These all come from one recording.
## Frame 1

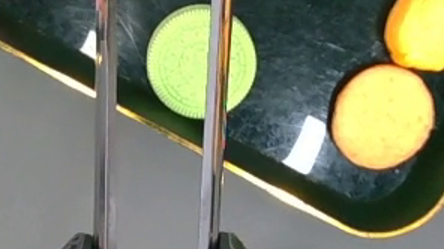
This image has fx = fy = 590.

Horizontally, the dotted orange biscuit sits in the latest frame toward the right.
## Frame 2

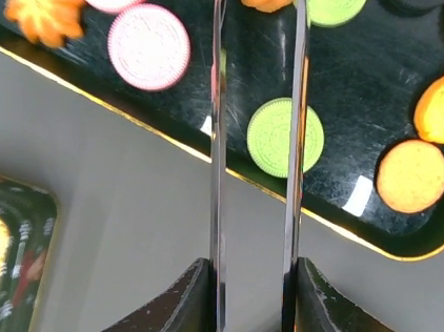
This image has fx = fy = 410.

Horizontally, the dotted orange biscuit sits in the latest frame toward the right.
